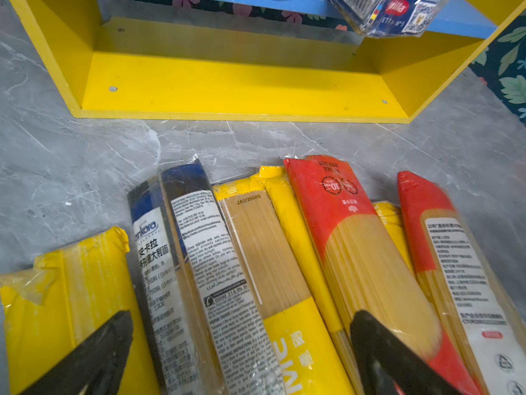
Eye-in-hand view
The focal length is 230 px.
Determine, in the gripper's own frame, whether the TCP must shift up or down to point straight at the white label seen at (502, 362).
down
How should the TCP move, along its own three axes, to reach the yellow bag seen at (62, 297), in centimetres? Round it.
left: 13 centimetres, down: 5 centimetres and forward: 5 centimetres
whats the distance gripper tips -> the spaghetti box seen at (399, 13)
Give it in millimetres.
approximately 237 millimetres
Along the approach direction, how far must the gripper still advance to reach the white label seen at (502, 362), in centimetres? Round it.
approximately 4 centimetres
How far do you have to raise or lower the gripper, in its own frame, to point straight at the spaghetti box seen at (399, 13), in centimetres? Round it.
up: 13 centimetres
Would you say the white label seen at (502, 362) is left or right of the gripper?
right
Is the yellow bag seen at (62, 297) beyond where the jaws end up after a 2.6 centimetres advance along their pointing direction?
yes
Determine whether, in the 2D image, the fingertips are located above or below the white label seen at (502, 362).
above
